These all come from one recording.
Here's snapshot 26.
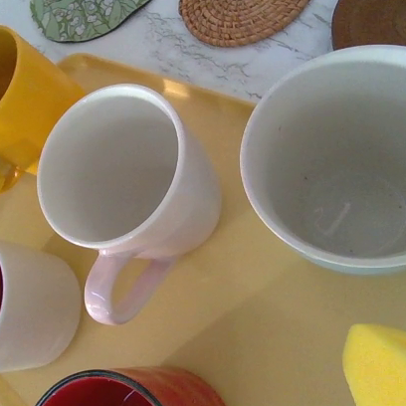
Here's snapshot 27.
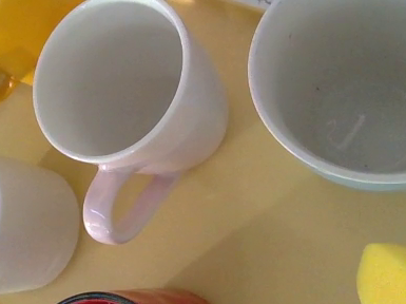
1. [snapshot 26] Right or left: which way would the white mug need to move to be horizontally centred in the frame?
right
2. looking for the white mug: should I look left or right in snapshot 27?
left
